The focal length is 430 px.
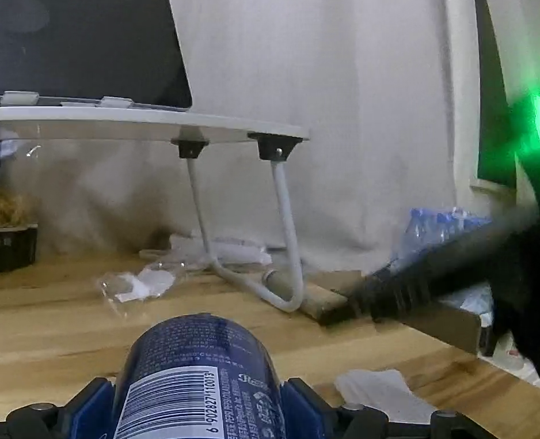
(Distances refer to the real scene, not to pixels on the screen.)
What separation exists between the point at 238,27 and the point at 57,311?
0.600 metres

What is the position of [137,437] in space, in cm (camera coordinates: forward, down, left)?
(8.3, 4.8, 2.8)

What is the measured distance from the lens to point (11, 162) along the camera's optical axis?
1.929ft

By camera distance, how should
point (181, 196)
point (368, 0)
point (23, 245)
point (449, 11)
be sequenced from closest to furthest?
point (23, 245)
point (181, 196)
point (368, 0)
point (449, 11)

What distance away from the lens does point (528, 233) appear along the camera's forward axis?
17.1 centimetres

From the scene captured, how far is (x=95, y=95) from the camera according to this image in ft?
1.093

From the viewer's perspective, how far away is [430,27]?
1.035 metres

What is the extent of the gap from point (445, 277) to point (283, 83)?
2.307 ft

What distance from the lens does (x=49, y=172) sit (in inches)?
25.20

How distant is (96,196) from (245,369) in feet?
2.151

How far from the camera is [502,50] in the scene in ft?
4.193

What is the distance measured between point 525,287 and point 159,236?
64.8cm

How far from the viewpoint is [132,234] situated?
2.399 feet

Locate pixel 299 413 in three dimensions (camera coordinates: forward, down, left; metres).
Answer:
(0.108, 0.051, -0.009)

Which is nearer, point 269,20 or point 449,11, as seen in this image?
point 269,20

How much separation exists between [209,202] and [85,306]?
0.370 metres

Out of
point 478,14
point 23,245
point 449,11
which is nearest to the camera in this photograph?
point 23,245

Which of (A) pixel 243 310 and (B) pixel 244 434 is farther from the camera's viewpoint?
(A) pixel 243 310

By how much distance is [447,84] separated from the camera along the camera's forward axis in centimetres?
108.5

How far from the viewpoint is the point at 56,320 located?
394 millimetres

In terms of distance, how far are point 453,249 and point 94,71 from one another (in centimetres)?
31.5

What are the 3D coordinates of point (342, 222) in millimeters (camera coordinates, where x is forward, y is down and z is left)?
(913, 4, -154)

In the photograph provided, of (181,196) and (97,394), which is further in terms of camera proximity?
(181,196)
